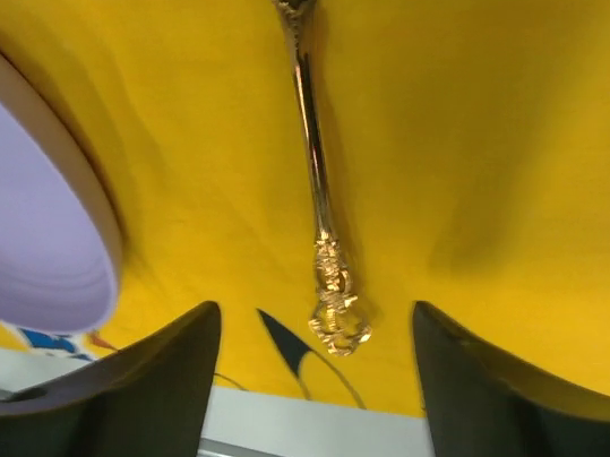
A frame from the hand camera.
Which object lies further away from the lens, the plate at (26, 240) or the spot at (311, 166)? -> the plate
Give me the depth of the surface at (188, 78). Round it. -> approx. 14 cm
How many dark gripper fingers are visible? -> There are two dark gripper fingers.
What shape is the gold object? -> Long and thin
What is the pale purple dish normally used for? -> Holding or serving food
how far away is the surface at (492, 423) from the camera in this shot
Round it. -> approx. 8 cm
